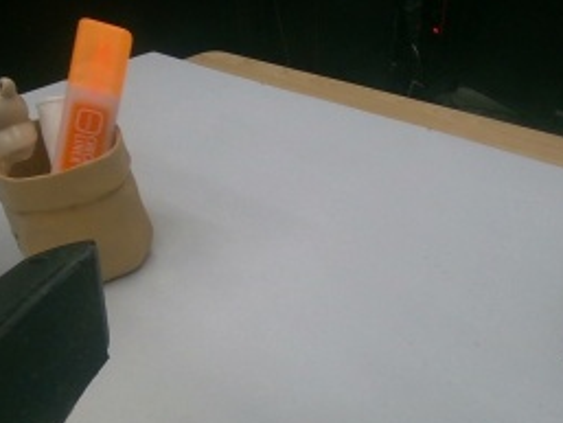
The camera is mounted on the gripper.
Input: Estimate how far from the lens the holder at x=75, y=213 is. Report lengths in cm.
Output: About 23.8 cm.
Input: Quick one: depth of the point at x=250, y=38? Report lengths in cm.
Output: Somewhere near 152.4 cm.
Input: What's the distance from my viewpoint to the point at x=1, y=64? Report lengths in cm.
Output: About 101.6 cm.
Input: Let me know the depth of the point at x=417, y=16. Report lengths in cm.
Output: Its depth is about 194.5 cm.
Input: what depth is the point at x=537, y=75 at
Report lengths in cm.
Output: I'd say 171.4 cm.
Input: Say the depth of the point at x=242, y=66. Report lengths in cm.
Output: 63.6 cm or so.
Input: In terms of distance from the camera, does the point at x=180, y=382 exceed the point at x=231, y=222?
Output: no
Input: Find the real distance, not the image one, between the holder at x=75, y=213 and the point at x=180, y=382. Report lengths in cm.
Output: 9.8 cm
